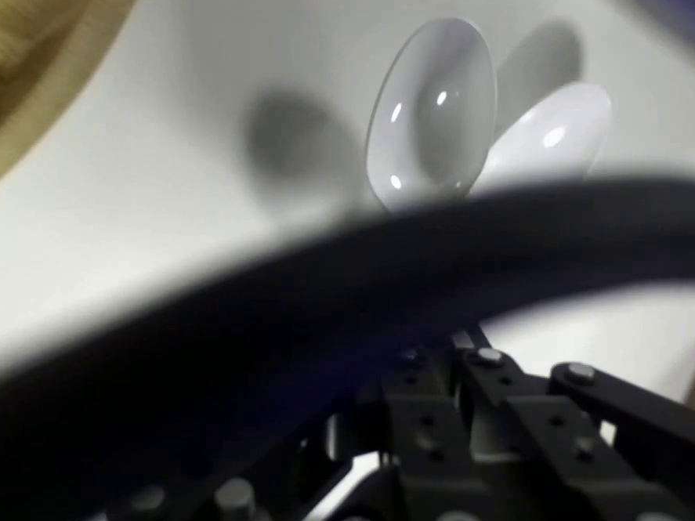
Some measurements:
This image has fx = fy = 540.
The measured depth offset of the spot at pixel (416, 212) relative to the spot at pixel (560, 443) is 9 centimetres.
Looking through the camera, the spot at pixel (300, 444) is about 10 centimetres away.
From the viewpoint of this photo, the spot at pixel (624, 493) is 8 centimetres away.
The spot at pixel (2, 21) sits 12 centimetres from the camera.
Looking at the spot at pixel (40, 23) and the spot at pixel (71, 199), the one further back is the spot at pixel (71, 199).
